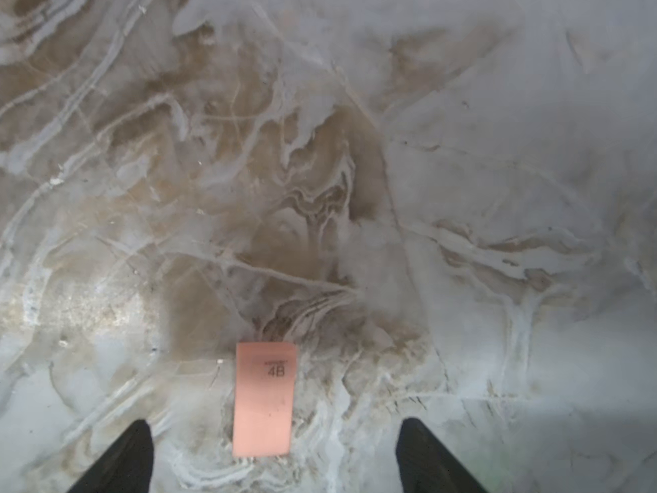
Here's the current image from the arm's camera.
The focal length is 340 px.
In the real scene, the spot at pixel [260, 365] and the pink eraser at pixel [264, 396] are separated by 1.3 centimeters, point to point.
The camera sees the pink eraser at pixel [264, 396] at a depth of 13.9 centimeters.
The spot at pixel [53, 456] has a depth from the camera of 12.6 centimeters.
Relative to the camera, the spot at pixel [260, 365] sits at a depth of 13.6 centimeters.
